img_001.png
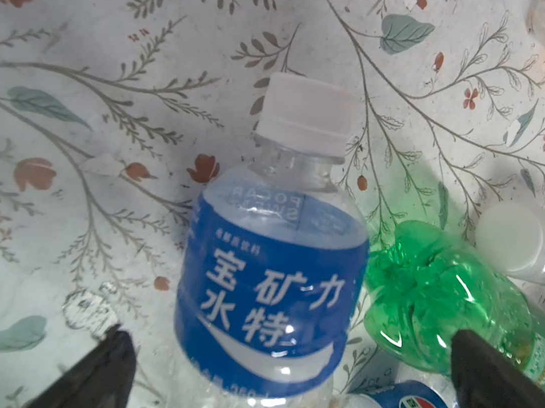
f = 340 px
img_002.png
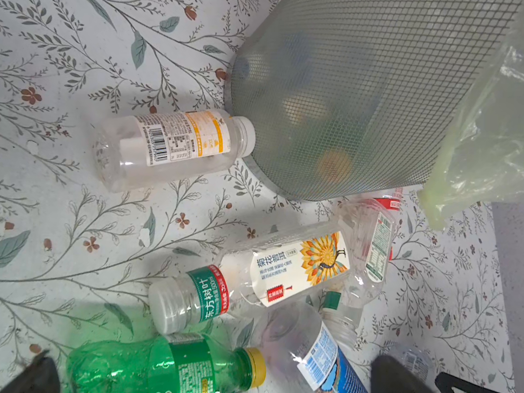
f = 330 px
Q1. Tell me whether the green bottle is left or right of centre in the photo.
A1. Left

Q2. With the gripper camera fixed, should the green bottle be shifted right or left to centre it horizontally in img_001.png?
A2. Left

